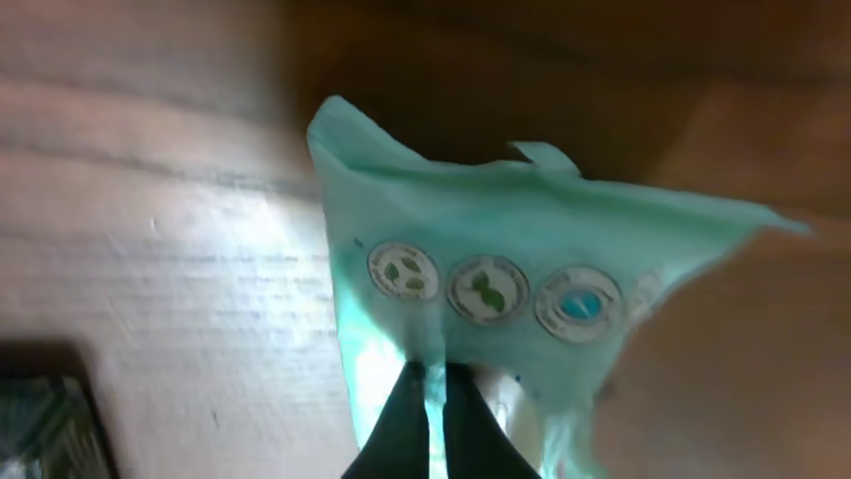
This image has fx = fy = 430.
> In the image, to point at the pale green packet, up or down for the end effector?
Up.
> Does the TCP fall short of the pale green packet after 0.03 m along its heading? (Y/N)
N.
> With respect to the gripper, is the pale green packet located on the left or on the right?
Right.
